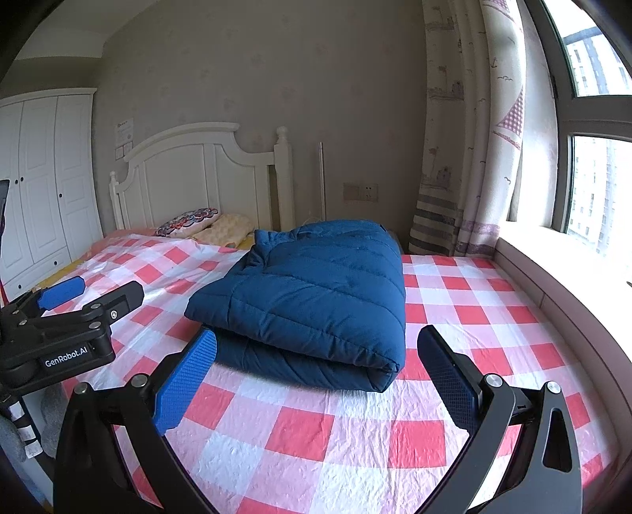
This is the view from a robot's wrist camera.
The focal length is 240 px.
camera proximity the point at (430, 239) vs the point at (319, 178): The point at (430, 239).
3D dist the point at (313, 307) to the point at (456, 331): 9.5in.
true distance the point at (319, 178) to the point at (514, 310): 40.8in.
